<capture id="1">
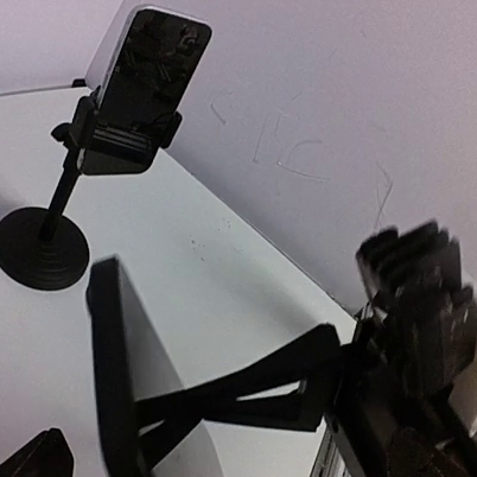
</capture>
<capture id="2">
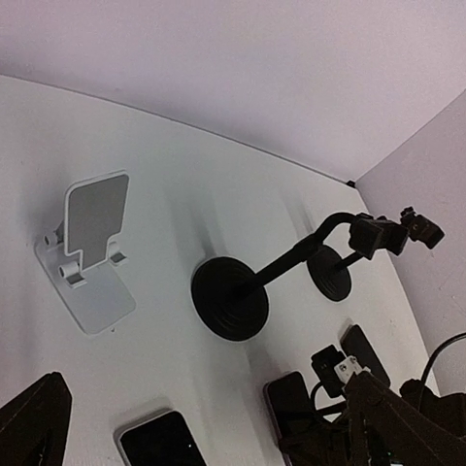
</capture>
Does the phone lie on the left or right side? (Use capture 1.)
left

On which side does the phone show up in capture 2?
left

